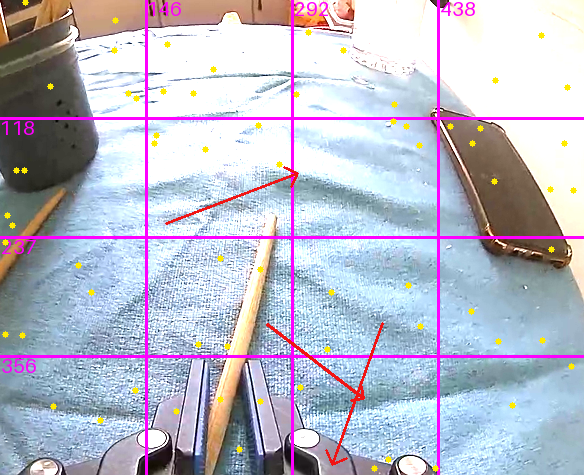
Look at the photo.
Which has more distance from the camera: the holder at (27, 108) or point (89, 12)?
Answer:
point (89, 12)
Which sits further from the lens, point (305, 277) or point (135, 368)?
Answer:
point (305, 277)
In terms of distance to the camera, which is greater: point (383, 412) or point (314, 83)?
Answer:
point (314, 83)
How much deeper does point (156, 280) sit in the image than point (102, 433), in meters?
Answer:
0.049
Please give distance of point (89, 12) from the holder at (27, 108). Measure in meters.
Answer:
1.412
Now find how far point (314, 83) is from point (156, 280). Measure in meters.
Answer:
0.240
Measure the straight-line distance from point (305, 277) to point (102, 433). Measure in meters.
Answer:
0.108
